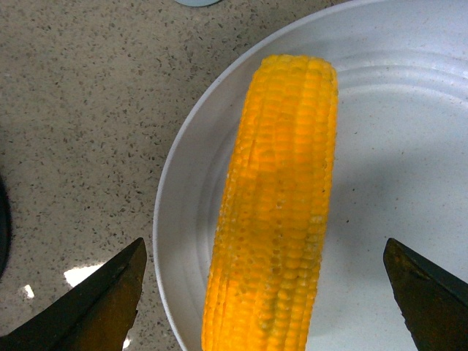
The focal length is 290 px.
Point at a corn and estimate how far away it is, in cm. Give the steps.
Position in the image: (273, 212)
Edges: (222, 198), (327, 214)
Size in the image = sqrt((327 - 222)**2 + (214 - 198)**2) = 106 px
True size ~ 4.3 cm
Depth = focal length * true size / size in the image = 290 * 4.3 / 106 = 11.8 cm
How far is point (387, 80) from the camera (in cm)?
13.6
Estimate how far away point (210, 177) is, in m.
0.155
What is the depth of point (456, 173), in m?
0.136
